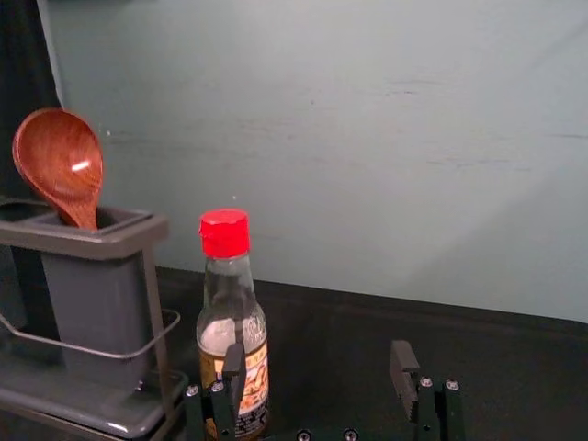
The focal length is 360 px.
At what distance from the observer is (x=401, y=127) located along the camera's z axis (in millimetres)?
689

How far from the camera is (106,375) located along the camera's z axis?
0.256m

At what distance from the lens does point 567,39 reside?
0.579 meters

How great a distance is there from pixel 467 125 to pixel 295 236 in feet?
1.348

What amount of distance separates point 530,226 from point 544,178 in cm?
9.2

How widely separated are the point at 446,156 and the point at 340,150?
7.95 inches

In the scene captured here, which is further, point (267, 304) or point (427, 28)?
point (427, 28)

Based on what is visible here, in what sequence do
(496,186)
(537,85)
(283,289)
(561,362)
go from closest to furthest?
1. (561,362)
2. (283,289)
3. (537,85)
4. (496,186)

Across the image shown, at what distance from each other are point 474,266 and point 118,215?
27.09 inches

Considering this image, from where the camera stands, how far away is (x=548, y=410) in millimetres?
304

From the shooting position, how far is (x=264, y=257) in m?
0.860

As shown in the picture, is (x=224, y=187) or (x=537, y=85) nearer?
(x=537, y=85)

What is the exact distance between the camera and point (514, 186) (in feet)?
2.178

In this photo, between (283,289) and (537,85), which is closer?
(283,289)

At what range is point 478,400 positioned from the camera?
1.031 feet

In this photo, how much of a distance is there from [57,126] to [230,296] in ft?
0.566

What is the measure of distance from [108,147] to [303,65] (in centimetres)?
52.0

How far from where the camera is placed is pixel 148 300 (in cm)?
24.2

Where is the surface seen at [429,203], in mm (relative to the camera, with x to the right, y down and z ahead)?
(270, -35, 717)

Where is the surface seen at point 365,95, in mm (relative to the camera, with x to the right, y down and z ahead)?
(137, -241, 690)

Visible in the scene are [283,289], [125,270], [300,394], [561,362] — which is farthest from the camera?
[283,289]

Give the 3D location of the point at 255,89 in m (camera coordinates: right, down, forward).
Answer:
(-0.077, -0.272, 0.745)

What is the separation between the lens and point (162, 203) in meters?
0.889
